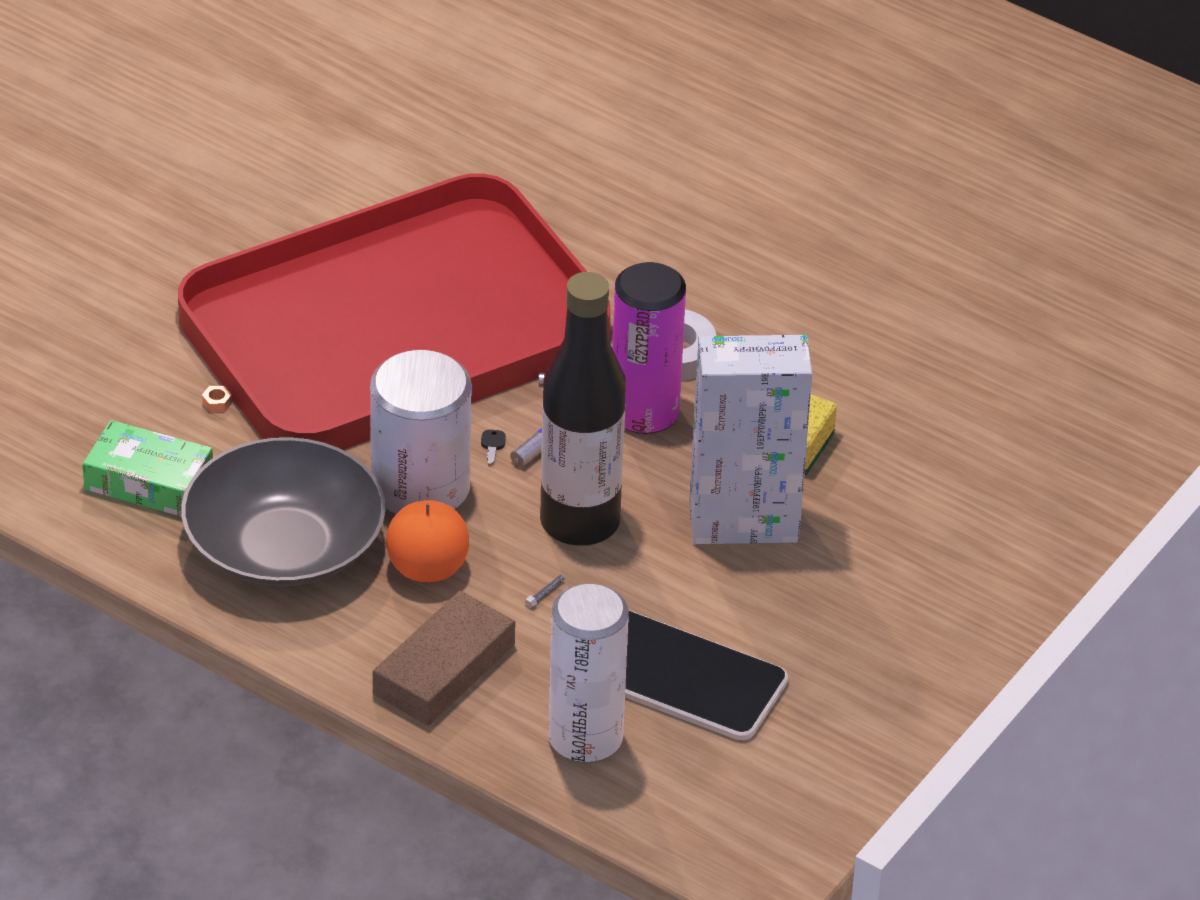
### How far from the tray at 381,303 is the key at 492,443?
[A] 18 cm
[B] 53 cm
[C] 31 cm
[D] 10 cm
A

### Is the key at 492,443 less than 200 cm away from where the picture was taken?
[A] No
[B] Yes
A

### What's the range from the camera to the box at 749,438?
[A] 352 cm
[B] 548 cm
A

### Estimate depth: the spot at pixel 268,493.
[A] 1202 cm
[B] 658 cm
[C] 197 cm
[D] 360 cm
D

